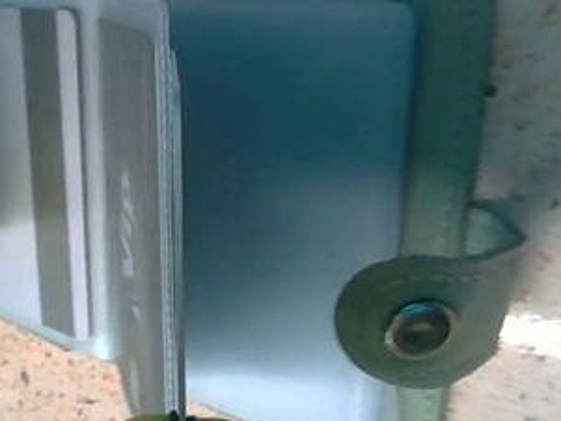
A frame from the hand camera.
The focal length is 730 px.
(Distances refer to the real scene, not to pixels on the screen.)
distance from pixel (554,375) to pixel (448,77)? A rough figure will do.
6 cm

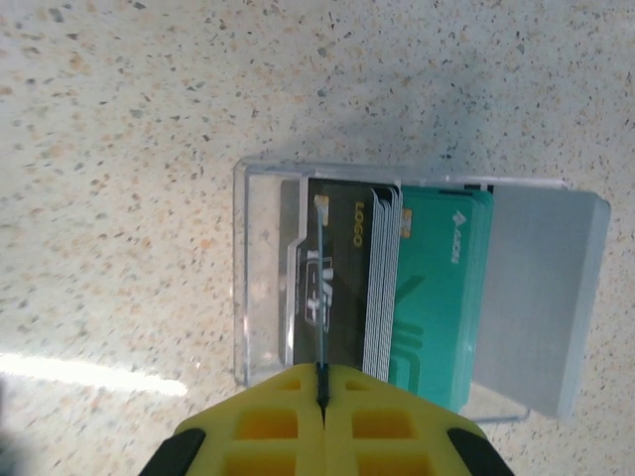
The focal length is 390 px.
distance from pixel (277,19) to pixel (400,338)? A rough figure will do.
14 cm

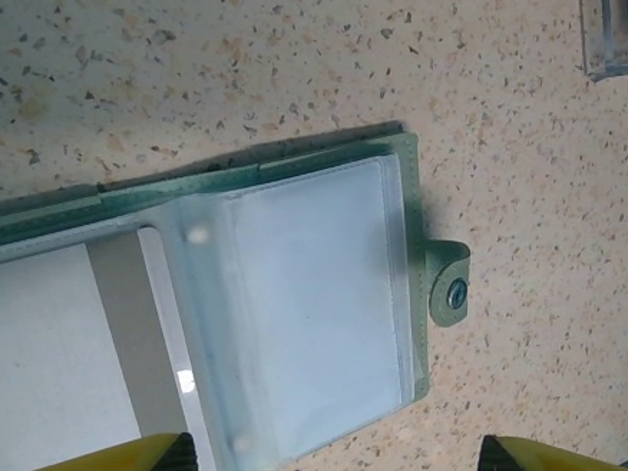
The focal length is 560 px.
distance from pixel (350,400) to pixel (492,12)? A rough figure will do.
14 cm

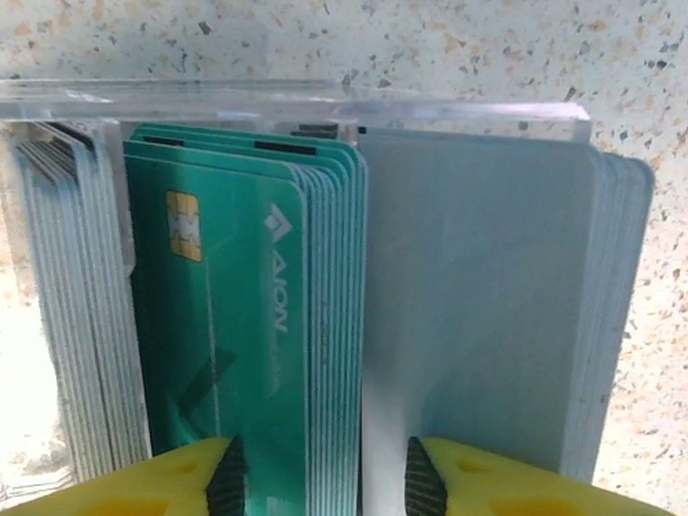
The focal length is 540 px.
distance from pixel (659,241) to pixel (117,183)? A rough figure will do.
16 cm

